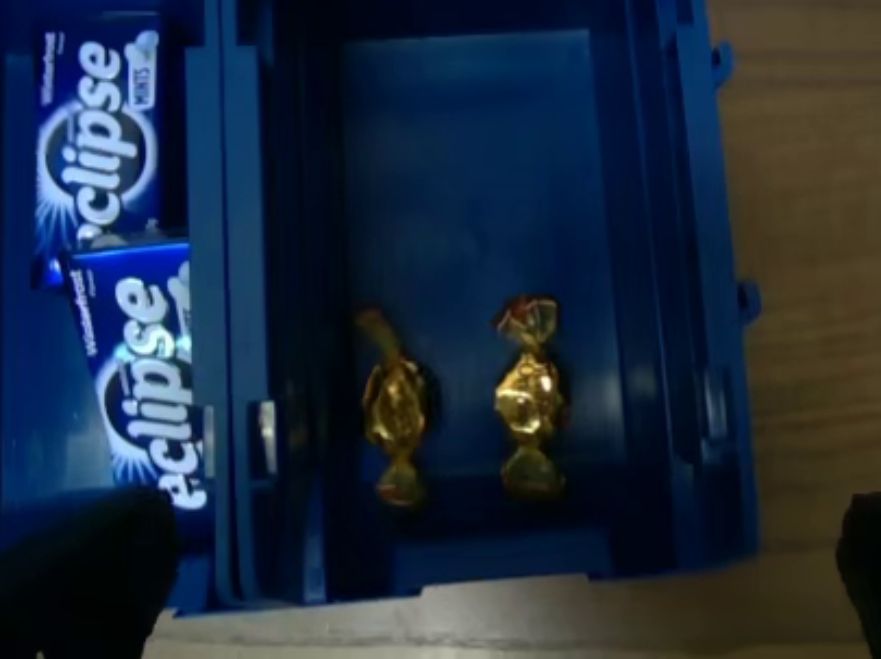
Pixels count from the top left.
**Question:** Is the distance from the gripper's pointing line to the blue tray located at [473, 64] at most 1 cm?
Options: Yes | No
**Answer:** No

**Question:** Is the gold-wrapped candy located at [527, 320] more than 30 cm distant from the gripper fingertips along a straight line?
Options: No | Yes
**Answer:** No

